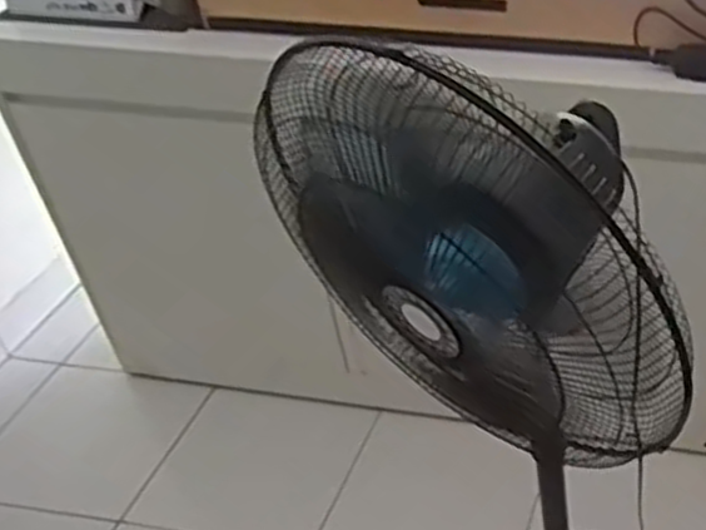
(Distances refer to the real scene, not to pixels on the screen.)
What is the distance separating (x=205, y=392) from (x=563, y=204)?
1463 millimetres

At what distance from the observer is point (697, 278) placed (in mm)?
1471

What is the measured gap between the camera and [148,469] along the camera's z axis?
208.2 cm

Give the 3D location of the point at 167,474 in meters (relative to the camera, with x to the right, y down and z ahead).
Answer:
(-0.376, 0.446, 2.071)

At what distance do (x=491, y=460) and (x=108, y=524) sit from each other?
788 mm

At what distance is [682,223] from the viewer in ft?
4.687

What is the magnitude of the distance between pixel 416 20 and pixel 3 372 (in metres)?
1.337

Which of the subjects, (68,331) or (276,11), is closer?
(276,11)

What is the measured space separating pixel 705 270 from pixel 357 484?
86.6cm

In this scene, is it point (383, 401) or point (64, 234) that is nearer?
point (383, 401)

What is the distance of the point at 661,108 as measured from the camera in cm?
137.0

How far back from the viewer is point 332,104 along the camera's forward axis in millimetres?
923

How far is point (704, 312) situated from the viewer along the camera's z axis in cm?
150.5

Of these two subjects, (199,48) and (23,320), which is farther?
(23,320)

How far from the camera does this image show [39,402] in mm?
2260

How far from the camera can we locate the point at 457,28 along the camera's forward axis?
1.520 m

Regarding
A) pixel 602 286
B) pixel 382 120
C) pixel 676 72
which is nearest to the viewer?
pixel 602 286

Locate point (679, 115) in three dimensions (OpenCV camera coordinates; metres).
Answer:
(0.498, -0.235, 1.370)

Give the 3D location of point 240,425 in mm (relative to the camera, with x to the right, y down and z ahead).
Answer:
(-231, 351, 2100)

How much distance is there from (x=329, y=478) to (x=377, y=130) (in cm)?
116.0

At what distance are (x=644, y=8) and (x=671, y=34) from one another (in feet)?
0.194

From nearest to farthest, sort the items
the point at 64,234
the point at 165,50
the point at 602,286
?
the point at 602,286, the point at 165,50, the point at 64,234

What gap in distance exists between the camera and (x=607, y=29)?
1.445 meters
